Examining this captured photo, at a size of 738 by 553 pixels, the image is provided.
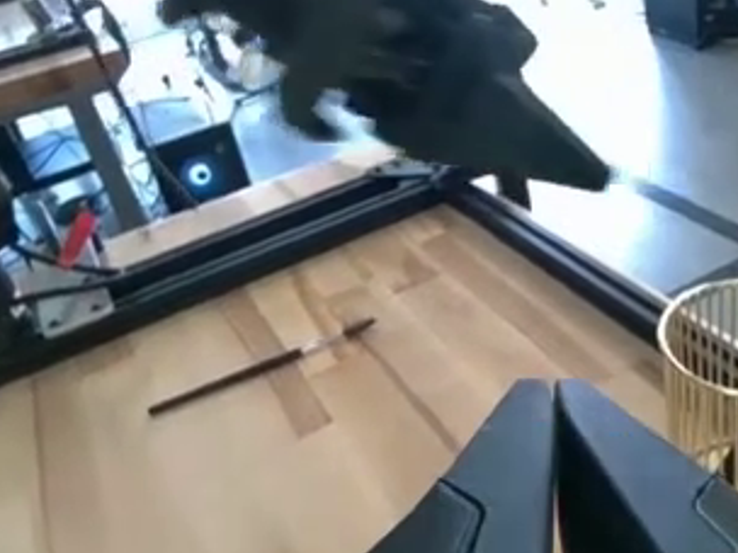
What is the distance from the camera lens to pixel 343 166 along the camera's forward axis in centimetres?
78.2

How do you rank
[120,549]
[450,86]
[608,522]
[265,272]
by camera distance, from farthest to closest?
[265,272] > [120,549] > [450,86] > [608,522]

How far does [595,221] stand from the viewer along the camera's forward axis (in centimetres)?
224.0

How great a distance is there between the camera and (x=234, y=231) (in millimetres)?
689

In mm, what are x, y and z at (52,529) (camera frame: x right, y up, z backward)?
(-172, -140, -463)

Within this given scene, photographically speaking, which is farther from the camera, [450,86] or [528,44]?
[528,44]

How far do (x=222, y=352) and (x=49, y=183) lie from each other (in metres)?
2.27

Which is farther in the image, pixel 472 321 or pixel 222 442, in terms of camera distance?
pixel 472 321

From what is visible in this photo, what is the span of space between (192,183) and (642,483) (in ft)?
7.20

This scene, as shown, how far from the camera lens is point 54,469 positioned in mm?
509

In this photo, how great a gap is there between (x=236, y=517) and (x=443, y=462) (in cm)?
11.3

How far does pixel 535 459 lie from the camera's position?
0.254 ft

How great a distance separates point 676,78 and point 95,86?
2292 millimetres

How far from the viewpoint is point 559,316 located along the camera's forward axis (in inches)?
20.17

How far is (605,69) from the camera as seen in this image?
323.1 centimetres

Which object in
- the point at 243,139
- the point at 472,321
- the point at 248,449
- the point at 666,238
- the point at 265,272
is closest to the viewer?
the point at 248,449

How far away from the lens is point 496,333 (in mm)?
514

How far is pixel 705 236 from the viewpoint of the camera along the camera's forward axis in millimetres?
2034

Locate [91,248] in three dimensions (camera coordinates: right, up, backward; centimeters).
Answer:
(-22.9, 2.3, -70.6)

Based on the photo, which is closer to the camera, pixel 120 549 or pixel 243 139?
pixel 120 549

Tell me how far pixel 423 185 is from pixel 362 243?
0.08m

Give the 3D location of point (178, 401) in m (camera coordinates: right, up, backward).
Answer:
(-0.121, -0.081, -0.537)

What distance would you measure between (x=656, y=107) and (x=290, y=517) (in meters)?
2.73
